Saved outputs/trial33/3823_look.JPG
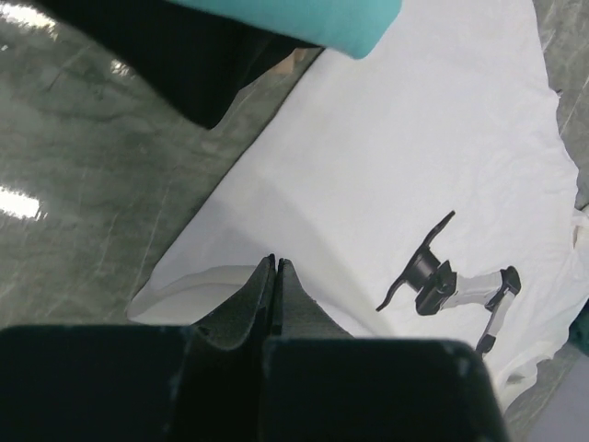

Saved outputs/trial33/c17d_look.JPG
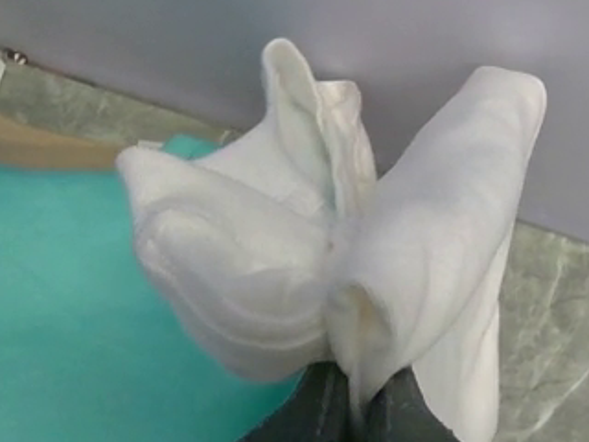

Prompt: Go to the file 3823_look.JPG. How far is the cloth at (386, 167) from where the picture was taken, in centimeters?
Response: Approximately 28.5 centimetres.

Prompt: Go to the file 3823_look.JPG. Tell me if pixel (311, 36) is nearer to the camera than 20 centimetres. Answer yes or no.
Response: Yes.

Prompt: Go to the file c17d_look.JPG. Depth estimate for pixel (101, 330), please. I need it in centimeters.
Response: Approximately 30.7 centimetres.

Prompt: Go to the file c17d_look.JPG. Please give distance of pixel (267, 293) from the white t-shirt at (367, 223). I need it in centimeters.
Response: Approximately 2.9 centimetres.

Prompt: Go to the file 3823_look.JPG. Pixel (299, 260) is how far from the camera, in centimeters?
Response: Approximately 27.7 centimetres.

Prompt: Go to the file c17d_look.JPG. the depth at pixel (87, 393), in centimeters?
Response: Approximately 29.8 centimetres.

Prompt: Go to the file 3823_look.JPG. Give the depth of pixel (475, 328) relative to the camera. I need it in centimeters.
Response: Approximately 46.2 centimetres.

